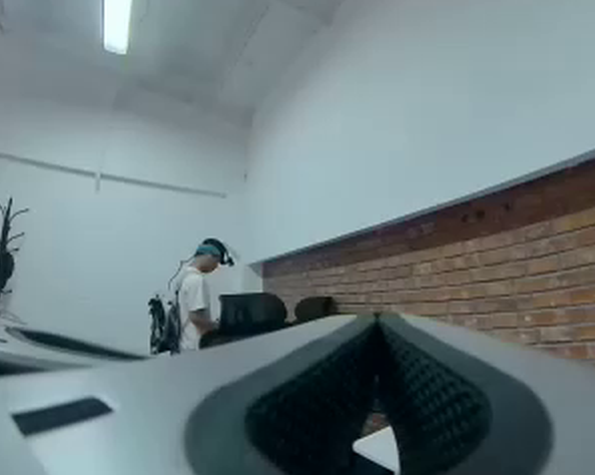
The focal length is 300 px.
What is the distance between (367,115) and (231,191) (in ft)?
7.225

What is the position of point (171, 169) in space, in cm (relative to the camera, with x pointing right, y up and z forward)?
(-133.4, 65.9, 313.7)

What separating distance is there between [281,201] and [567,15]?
7.135ft

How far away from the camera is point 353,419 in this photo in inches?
3.83

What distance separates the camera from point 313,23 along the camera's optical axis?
81.59 inches

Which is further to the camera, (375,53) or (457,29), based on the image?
(375,53)

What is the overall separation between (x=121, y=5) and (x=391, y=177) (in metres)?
2.069

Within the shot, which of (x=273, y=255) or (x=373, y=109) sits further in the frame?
(x=273, y=255)

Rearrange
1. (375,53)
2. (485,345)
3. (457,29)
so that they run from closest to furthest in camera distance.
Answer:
(485,345) < (457,29) < (375,53)

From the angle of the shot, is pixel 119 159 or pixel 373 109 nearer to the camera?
pixel 373 109

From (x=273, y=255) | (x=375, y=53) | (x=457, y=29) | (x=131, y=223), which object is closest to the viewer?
(x=457, y=29)

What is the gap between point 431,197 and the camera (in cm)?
108.6

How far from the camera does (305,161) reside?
2.103 metres

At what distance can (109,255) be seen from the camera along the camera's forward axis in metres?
2.760

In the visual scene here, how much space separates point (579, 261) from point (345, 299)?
1313 mm

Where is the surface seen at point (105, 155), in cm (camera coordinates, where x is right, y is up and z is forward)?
(-194.0, 71.3, 284.9)

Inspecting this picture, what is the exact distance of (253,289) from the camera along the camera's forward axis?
3196mm

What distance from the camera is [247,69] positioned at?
272.6 cm

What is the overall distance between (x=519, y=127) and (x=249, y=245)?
269.5 cm

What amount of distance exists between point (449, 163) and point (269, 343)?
43.84 inches

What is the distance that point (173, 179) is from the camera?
3.131 m

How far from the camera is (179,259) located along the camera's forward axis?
3045 millimetres

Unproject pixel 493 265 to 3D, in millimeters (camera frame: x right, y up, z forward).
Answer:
(708, -134, 981)
